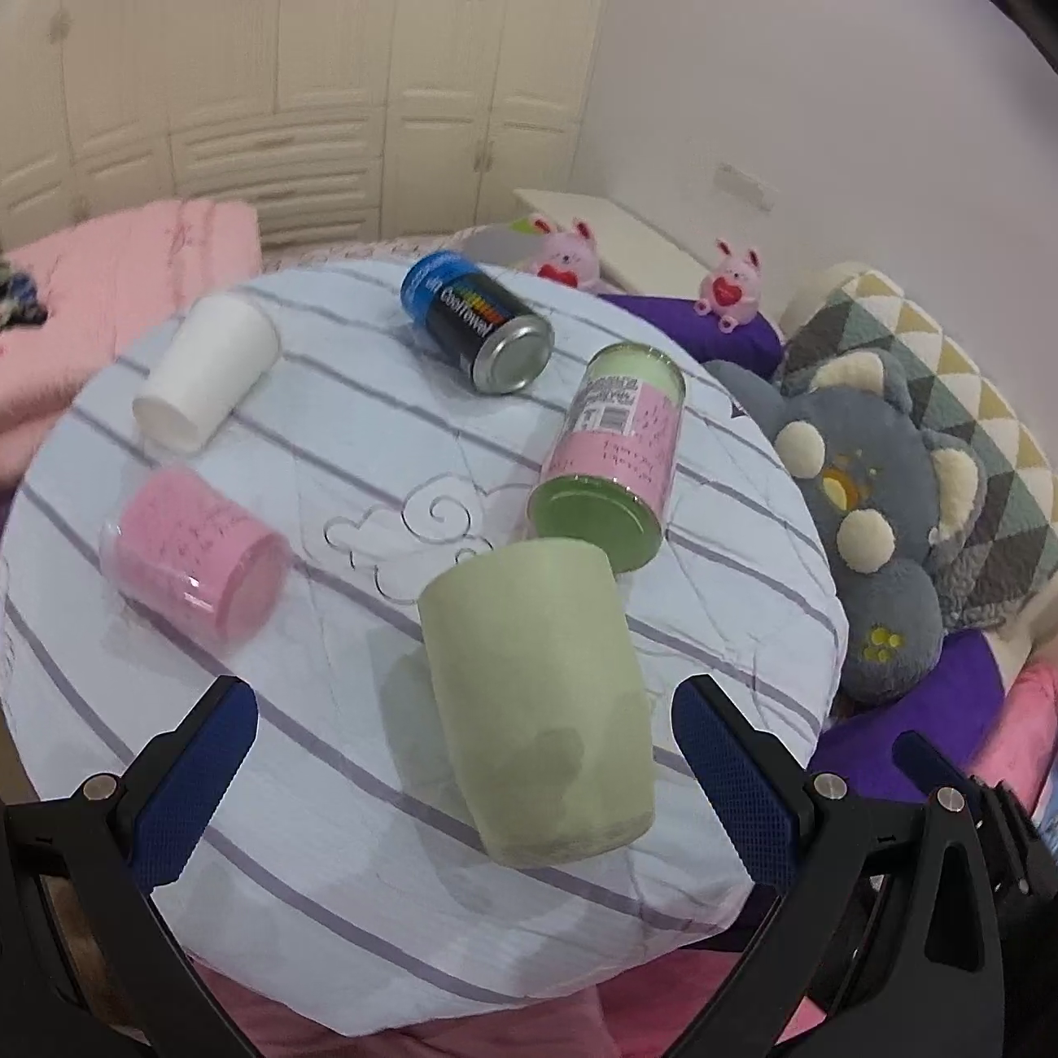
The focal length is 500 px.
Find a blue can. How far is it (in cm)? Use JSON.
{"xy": [480, 326], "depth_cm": 29.0}
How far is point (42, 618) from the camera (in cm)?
19.5
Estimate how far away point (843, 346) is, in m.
0.666
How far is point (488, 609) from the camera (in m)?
0.160
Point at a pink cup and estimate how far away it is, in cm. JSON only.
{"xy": [186, 562], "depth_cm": 17.5}
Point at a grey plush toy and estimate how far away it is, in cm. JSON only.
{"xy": [871, 522], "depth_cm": 53.9}
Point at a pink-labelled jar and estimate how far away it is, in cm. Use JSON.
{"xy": [610, 456], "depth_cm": 21.4}
